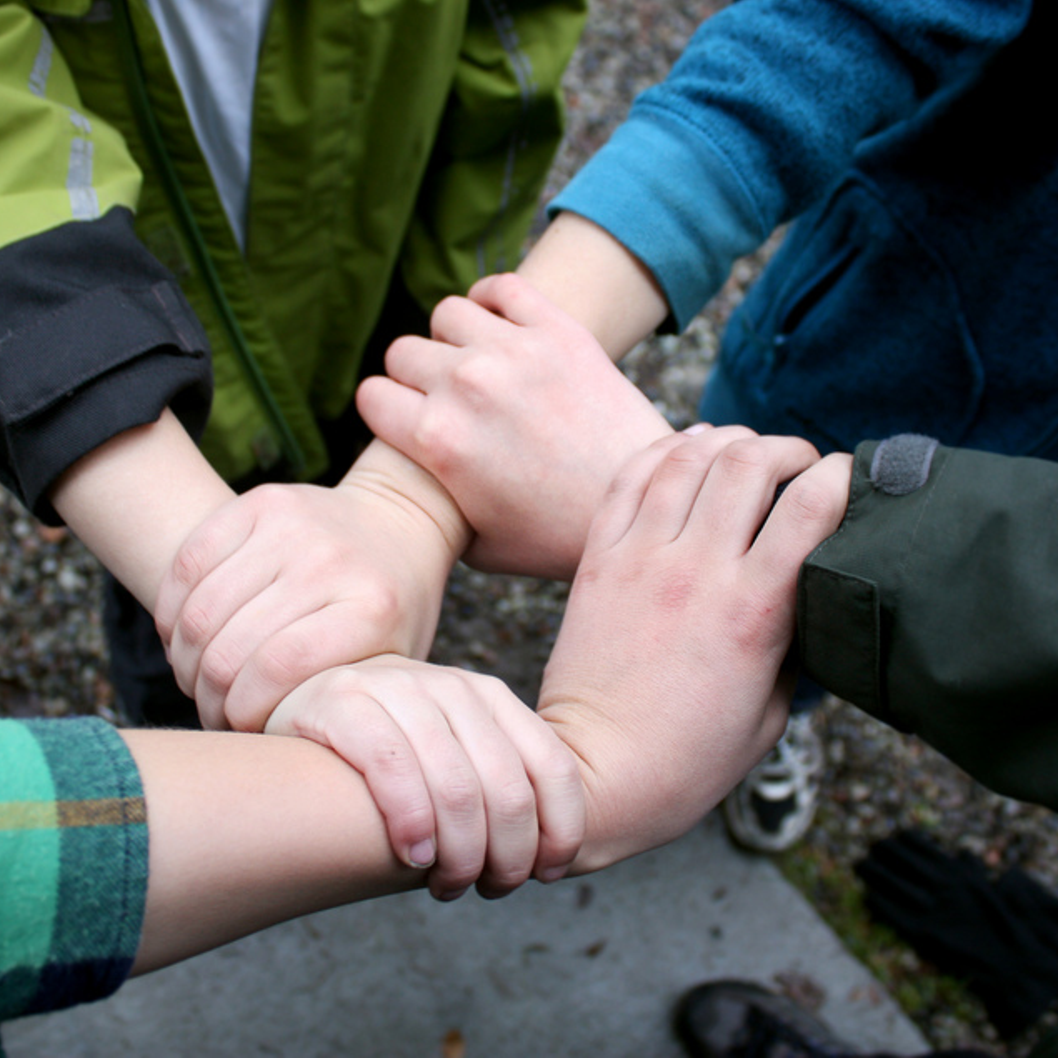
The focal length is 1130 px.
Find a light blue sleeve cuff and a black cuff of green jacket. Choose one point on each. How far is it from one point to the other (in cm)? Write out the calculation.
Light blue sleeve cuff: pixel (668, 207), depth: about 43.6 cm
Black cuff of green jacket: pixel (65, 352), depth: about 35.4 cm
Gap in the image plane: about 21.1 cm
Depth gap = 43.6 - 35.4 = 8.2 cm
Total distance = sqrt(gap in the image plane^2 + depth gap^2) = sqrt(21.1^2 + 8.2^2) = 22.6 cm
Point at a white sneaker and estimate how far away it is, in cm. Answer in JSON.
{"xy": [778, 792], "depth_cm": 72.2}
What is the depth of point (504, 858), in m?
0.329
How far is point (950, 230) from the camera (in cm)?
48.4
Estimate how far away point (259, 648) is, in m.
0.363
